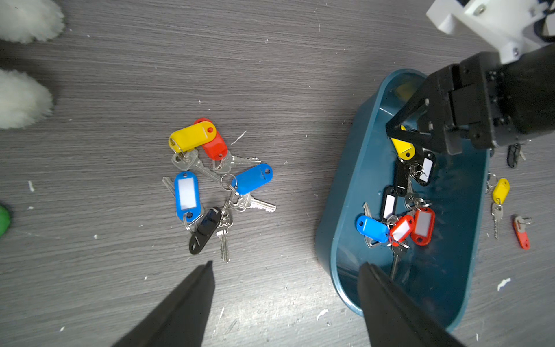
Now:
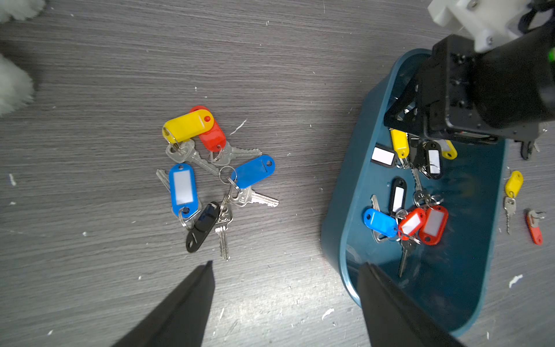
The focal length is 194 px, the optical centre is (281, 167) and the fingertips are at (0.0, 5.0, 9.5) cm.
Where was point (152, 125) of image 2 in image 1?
[159, 136]
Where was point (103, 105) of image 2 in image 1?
[115, 117]
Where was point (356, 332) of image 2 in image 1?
[350, 332]
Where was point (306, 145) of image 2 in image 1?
[302, 154]
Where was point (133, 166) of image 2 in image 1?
[141, 173]
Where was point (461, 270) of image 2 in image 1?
[449, 274]
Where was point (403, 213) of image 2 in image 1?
[394, 219]
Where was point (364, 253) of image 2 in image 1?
[357, 258]
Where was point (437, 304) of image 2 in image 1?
[427, 308]
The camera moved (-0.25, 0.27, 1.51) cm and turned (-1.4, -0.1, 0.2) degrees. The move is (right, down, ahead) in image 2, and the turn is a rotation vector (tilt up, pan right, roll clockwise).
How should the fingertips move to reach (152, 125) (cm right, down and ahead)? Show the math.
Match in image 1: (159, 136)
Lens distortion: small
Without the rotation = (159, 136) rotated by (1.4, 0.1, -0.2) degrees = (159, 132)
Disparity in x = 159 − 152 = 7 px, too small to triangulate
Depth by eye ≈ 18.9 cm
Right of the camera ≈ -12.6 cm
Down from the camera ≈ -3.8 cm
From the fingertips = (right, down, depth) − fingertips = (-12.6, -3.8, 18.9) − (0.0, 5.0, 9.5) = (-12.6, -8.8, 9.4) cm
If I closed now, would that point be between the fingertips? no
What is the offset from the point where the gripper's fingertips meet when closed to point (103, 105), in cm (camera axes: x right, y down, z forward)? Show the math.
Match in image 1: (115, 117)
Lens distortion: small
Without the rotation = (115, 117) rotated by (1.4, 0.1, -0.2) degrees = (114, 113)
Disparity in x = 114 − 103 = 11 px
Pixels from centre = 114 − 281 = -167 px
Depth = (focal length × move right − pixels from centre × move ahead) ÷ disparity = (194 × (-0.25) − (-167) × 1.51) ÷ 11 = (-48.5 − (-252.17)) ÷ 11 = 203.67 ÷ 11 = 18.5 cm
Right of the camera ≈ -17.0 cm
Down from the camera ≈ -5.6 cm
From the fingertips = (right, down, depth) − fingertips = (-17.0, -5.6, 18.5) − (0.0, 5.0, 9.5) = (-17.0, -10.6, 9.0) cm
If I closed now, would that point be between the fingertips? no
